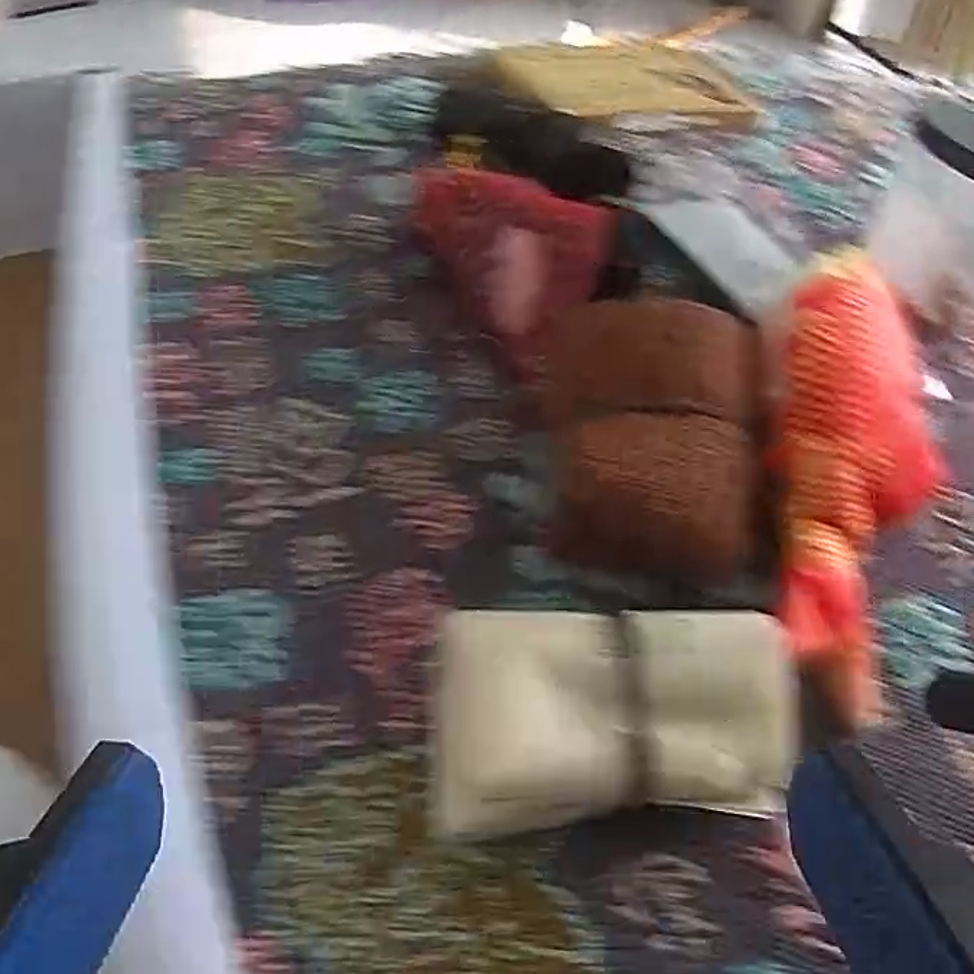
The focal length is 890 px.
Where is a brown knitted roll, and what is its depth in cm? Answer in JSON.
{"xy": [654, 351], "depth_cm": 31.9}
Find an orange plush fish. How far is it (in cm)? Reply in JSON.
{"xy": [854, 455], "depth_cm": 31.6}
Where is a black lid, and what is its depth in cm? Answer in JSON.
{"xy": [966, 136], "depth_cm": 39.0}
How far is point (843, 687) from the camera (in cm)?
28.9
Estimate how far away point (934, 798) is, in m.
0.275
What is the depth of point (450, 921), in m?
0.240
